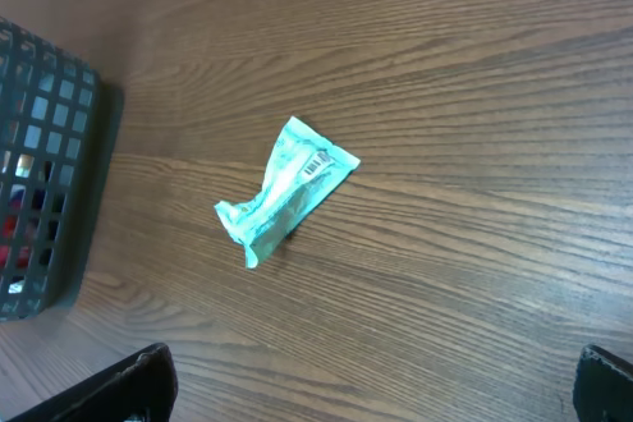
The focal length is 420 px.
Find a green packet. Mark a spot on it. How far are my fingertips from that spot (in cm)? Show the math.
Where the fingertips would meet: at (371, 367), depth ≈ 9.5 cm
Green packet: at (308, 166), depth ≈ 34.3 cm
Ahead = object depth − fingertip depth = 34.3 − 9.5 = 24.8 cm
Right of the fingertips ≈ -5.2 cm
Down from the fingertips ≈ -7.5 cm
Total distance = √(ahead² + right² + down²) = √(24.8² + (-5.2)² + (-7.5)²) = 26.4 cm
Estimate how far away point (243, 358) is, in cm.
38.7
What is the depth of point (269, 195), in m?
0.348
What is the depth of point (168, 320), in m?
0.458
